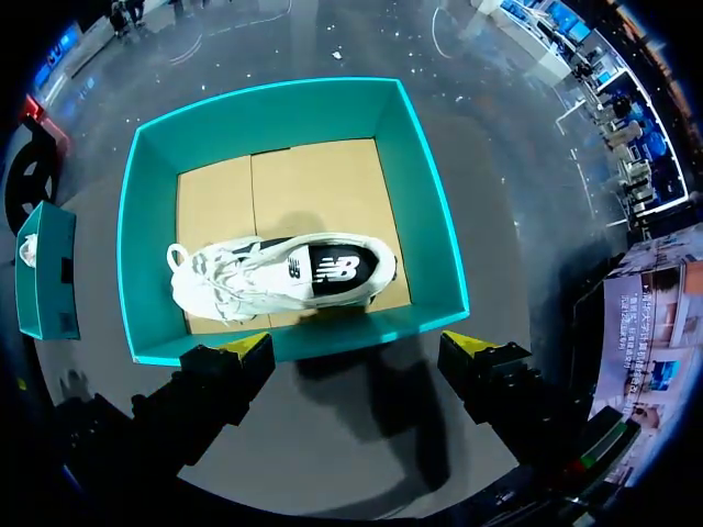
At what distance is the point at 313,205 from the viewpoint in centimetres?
33.8

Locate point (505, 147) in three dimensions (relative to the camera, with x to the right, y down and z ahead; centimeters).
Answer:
(118.0, -83.5, 143.1)

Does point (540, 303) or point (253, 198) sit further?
point (540, 303)

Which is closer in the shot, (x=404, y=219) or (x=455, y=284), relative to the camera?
(x=455, y=284)

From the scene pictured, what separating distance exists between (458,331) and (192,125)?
0.515 metres

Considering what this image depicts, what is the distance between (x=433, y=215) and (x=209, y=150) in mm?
336

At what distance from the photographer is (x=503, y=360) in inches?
2.61

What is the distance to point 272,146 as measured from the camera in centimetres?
32.9

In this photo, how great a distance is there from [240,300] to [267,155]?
238 millimetres

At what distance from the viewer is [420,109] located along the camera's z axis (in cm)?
41.6

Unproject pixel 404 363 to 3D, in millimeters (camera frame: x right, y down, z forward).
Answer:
(75, 173, 330)

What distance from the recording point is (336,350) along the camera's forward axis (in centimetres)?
18.5

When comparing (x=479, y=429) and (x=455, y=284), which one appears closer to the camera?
(x=455, y=284)

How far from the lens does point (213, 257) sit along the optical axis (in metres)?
0.241

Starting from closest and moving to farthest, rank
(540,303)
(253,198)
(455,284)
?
(455,284) → (253,198) → (540,303)

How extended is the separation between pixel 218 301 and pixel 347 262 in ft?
0.530

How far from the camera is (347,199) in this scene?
0.349 metres

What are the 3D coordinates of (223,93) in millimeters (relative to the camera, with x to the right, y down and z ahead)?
(-282, -338, 348)

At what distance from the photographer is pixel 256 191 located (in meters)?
0.327

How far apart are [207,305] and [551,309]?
2072 mm

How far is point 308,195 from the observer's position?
339 millimetres

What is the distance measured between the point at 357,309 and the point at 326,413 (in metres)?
0.178

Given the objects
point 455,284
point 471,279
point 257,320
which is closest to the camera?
point 455,284
